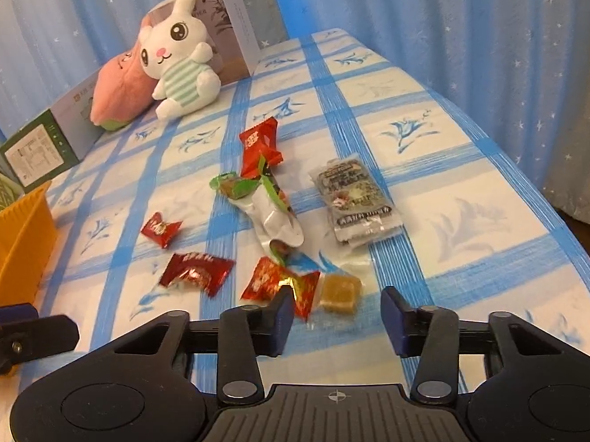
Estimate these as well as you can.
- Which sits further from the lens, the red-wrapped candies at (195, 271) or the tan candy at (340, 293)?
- The red-wrapped candies
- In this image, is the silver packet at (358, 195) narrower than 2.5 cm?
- No
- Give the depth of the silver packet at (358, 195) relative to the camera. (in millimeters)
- 226 mm
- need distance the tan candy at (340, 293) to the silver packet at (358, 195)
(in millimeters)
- 71 mm
